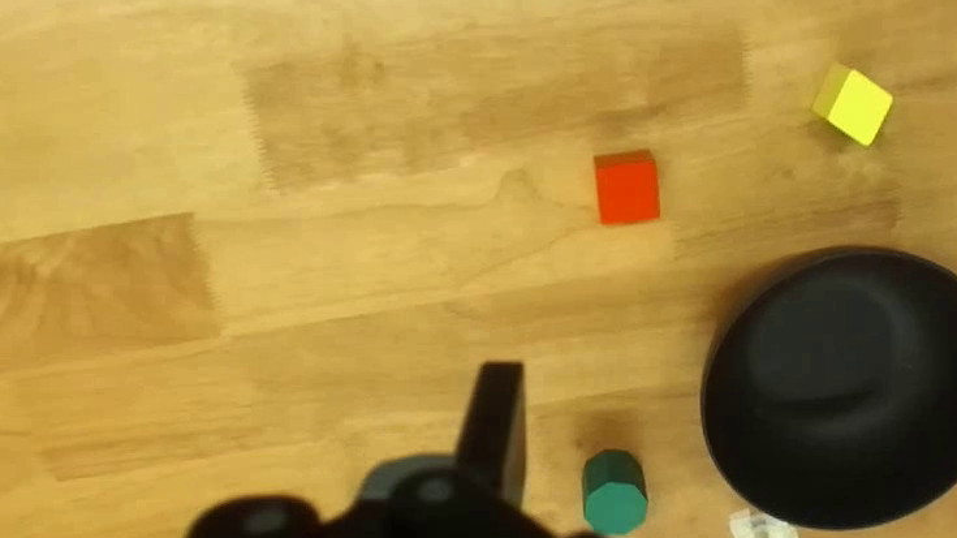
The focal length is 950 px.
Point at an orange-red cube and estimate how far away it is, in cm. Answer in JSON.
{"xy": [630, 189], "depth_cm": 52.7}
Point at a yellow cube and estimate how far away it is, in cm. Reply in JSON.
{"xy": [858, 104], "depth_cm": 49.9}
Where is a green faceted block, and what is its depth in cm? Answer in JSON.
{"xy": [615, 493], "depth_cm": 56.8}
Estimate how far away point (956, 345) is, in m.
0.565
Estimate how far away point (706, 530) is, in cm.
62.3
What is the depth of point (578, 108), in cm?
52.7
